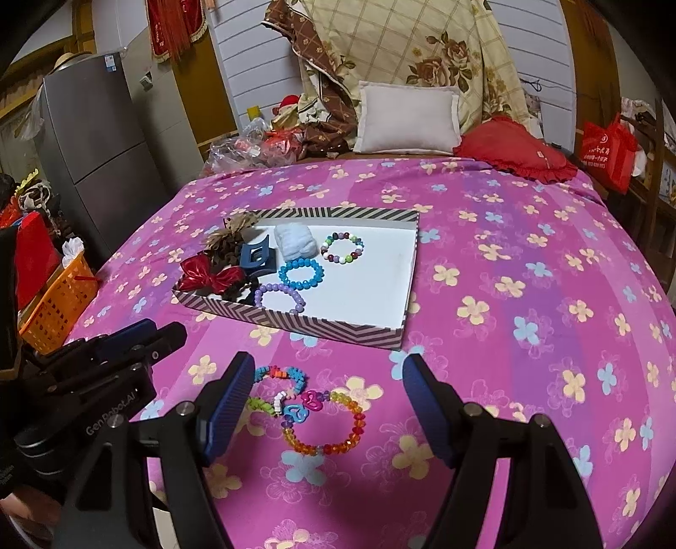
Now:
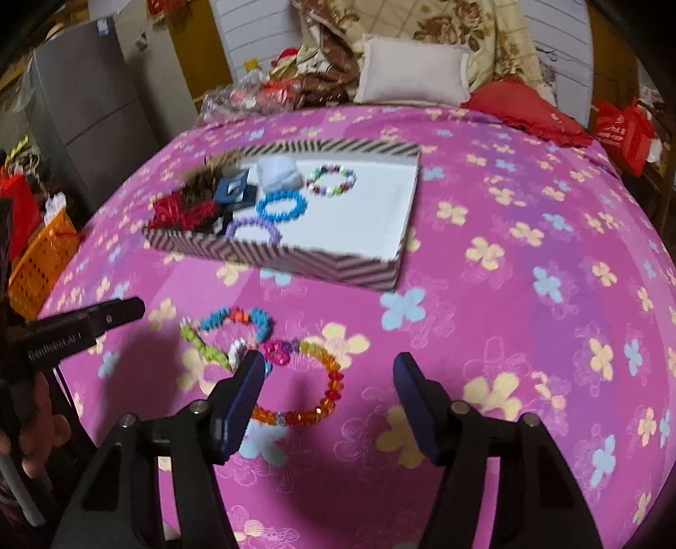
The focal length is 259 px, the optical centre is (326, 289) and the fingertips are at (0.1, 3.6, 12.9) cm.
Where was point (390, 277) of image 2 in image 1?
[397, 340]
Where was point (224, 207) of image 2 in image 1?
[249, 272]
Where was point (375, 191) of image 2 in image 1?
[381, 259]
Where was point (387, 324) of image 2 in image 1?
[395, 375]
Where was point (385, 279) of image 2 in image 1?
[393, 342]
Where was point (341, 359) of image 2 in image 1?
[362, 404]
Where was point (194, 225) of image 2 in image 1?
[223, 289]
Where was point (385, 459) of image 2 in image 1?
[399, 474]
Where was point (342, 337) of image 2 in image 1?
[361, 387]
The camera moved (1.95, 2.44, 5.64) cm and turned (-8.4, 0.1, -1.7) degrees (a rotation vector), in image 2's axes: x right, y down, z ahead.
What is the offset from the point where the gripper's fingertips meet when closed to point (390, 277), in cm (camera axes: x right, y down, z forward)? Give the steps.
Same point in image 1: (397, 340)
Lens distortion: too large to triangulate
Depth by eye: about 18.4 cm
Right of the camera: about 4.7 cm
Down from the camera: about -0.8 cm
Offset = (right, down, depth) - fingertips = (4.7, -0.8, 18.4) - (0.1, 3.6, 12.9) = (4.6, -4.4, 5.5) cm
Between the fingers? no
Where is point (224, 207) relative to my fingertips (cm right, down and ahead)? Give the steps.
Same point in image 1: (249, 272)
Lens distortion: too large to triangulate
Depth by eye: about 30.5 cm
Right of the camera: about -13.2 cm
Down from the camera: about -10.6 cm
Offset = (right, down, depth) - fingertips = (-13.2, -10.6, 30.5) - (0.1, 3.6, 12.9) = (-13.3, -14.2, 17.6) cm
Between the fingers? no
